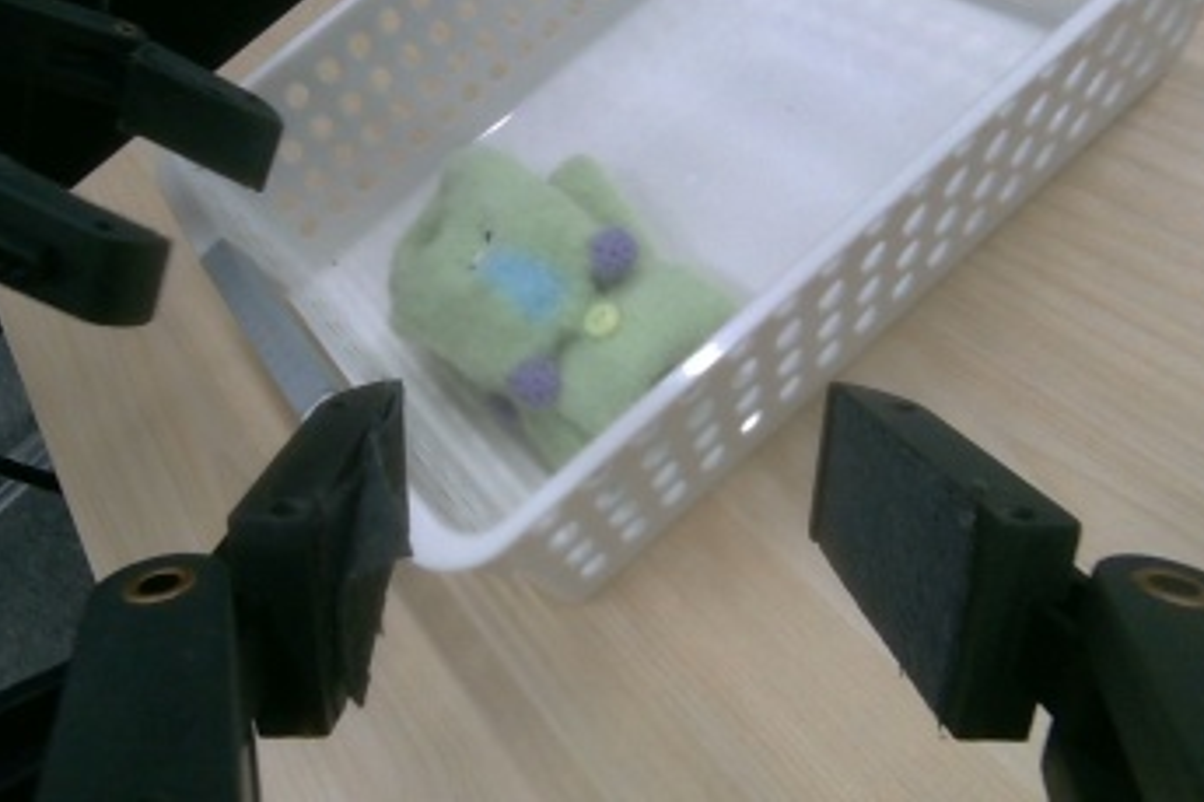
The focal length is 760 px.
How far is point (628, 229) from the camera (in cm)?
23.2
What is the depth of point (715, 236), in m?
0.27
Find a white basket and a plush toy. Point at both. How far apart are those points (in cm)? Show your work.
White basket: at (827, 110), depth ~ 28.2 cm
Plush toy: at (540, 295), depth ~ 22.5 cm
Difference in the image plane ~ 13.1 cm
Depth difference = 28.2 - 22.5 = 5.7 cm
Straight-line distance = sqrt(difference in the image plane**2 + depth difference**2) = sqrt(13.1**2 + 5.7**2) = 14.3 cm
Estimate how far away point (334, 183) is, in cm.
31.2
